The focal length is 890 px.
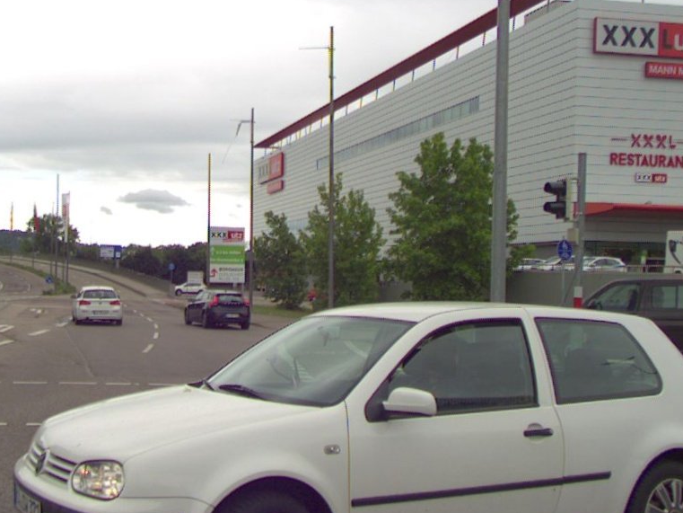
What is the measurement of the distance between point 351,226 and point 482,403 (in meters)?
45.3

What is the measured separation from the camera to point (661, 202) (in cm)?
8284

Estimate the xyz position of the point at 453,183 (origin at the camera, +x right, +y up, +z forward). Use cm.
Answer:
(432, 279, 3778)

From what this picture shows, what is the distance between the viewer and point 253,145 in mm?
51902

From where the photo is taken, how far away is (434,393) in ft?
16.1

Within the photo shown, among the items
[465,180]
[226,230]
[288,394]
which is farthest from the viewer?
[226,230]

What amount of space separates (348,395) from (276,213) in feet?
189

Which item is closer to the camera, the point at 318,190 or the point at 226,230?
the point at 318,190

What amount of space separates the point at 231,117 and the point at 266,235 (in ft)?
39.6

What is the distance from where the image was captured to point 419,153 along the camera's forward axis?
37851mm

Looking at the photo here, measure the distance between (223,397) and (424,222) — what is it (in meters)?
32.9

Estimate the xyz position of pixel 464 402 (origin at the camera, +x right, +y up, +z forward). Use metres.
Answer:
(0.60, -0.72, 4.73)

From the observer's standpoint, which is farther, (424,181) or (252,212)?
(252,212)

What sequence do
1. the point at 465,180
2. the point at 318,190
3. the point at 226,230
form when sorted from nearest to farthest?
1. the point at 465,180
2. the point at 318,190
3. the point at 226,230

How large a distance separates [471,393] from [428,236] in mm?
34452

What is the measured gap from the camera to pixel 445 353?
15.0ft

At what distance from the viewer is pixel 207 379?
5.26 m

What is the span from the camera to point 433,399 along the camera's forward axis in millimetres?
4911

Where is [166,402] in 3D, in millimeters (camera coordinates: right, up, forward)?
(-887, -715, 4428)

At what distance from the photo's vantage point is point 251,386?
4687 mm

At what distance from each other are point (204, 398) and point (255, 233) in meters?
57.0

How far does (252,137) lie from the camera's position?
170ft

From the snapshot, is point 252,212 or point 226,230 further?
point 226,230
